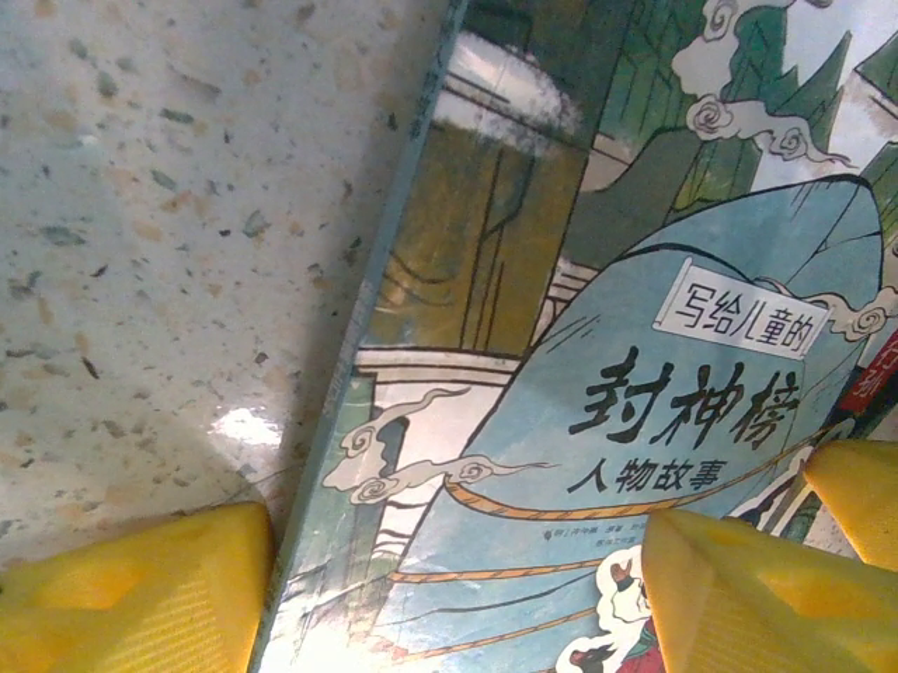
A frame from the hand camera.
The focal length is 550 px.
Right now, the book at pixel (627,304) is 50 millimeters from the gripper tips.
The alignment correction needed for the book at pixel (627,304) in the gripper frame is 29 millimeters right and 35 millimeters up.
